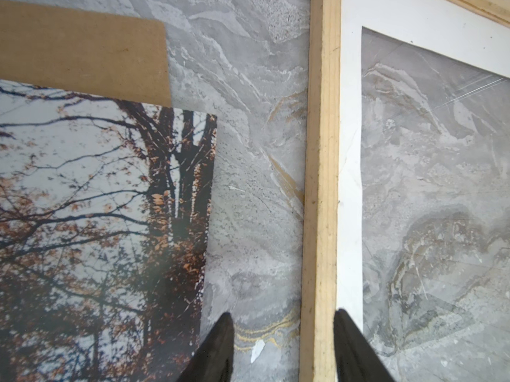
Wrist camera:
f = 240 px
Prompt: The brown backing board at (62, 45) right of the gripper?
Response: no

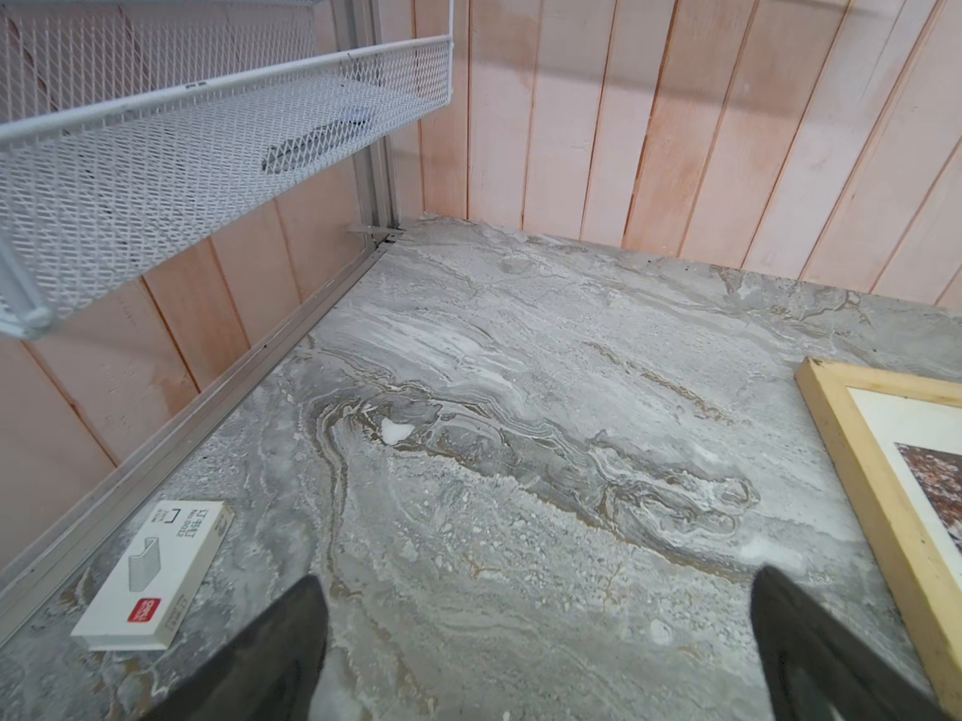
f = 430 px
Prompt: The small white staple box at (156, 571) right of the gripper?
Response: no

